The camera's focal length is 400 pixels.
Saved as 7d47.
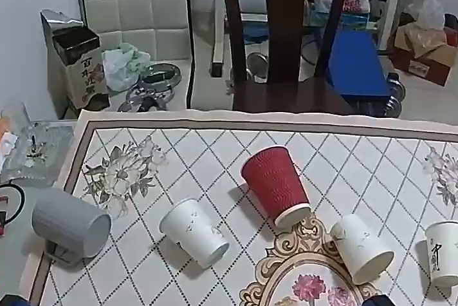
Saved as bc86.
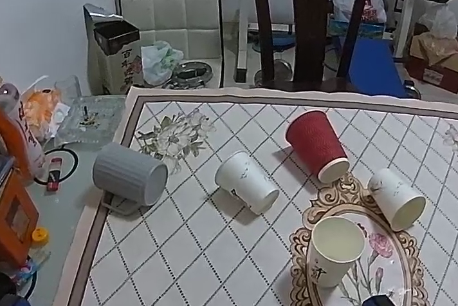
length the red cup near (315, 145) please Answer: I make the red cup near (315, 145) about 12.8 cm.
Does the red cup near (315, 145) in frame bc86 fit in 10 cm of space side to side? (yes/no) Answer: yes
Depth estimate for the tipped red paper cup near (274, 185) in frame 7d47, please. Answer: 59.3 cm, roughly.
